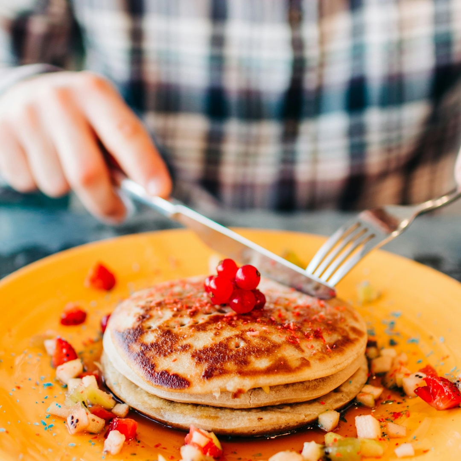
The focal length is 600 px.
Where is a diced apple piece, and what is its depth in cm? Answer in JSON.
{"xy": [78, 419], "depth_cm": 23.2}
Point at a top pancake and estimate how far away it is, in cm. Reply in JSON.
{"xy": [231, 339], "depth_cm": 25.0}
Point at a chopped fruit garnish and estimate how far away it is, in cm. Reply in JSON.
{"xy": [204, 442], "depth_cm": 22.5}
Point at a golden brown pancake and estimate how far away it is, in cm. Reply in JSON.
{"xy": [232, 415], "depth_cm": 23.9}
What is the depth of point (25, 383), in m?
0.256
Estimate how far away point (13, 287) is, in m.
0.309
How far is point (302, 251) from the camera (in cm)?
36.9
